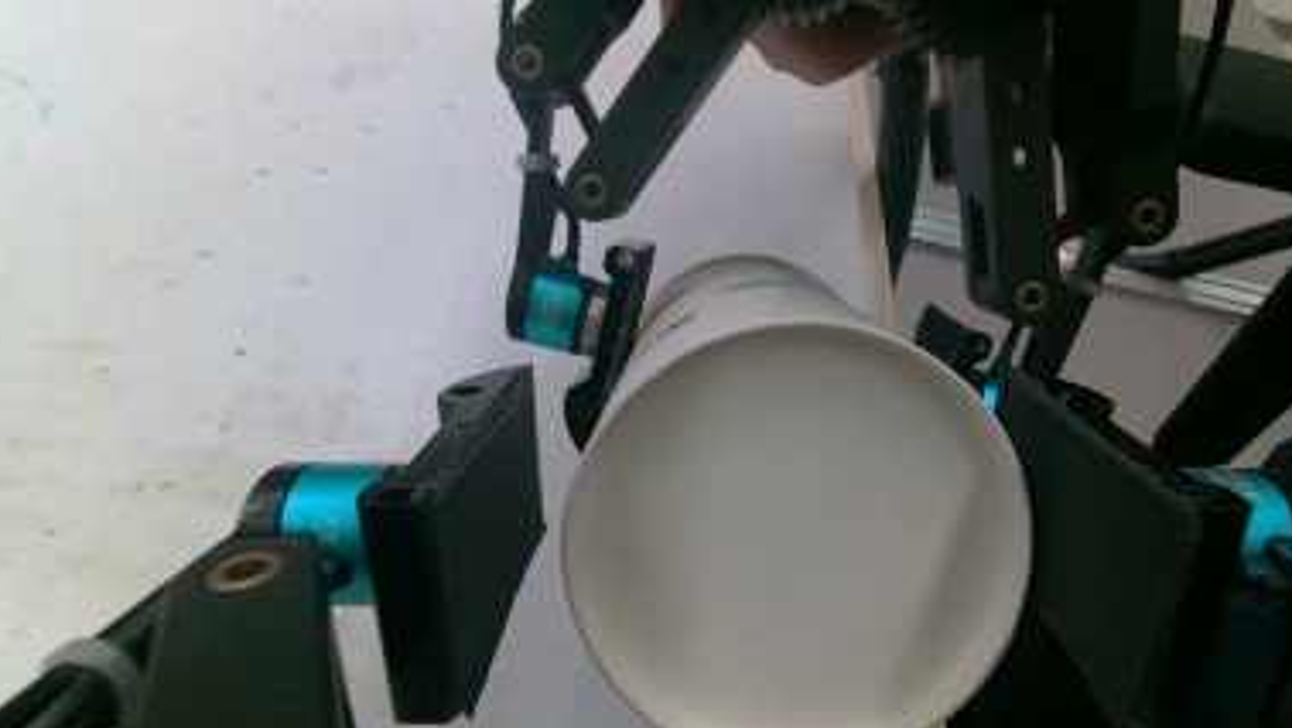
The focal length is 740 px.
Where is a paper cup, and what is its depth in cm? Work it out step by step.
Position in the image: (794, 528)
Edges: (595, 438), (1011, 630)
Span in the image = √((1011 − 595)² + (630 − 438)²) = 458 px
True span ≈ 5.0 cm
Distance from the camera = focal length × true span / span in the image = 740 × 5.0 / 458 = 8.1 cm
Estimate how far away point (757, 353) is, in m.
0.076
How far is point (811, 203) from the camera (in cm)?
30.0
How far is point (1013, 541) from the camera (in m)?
0.082
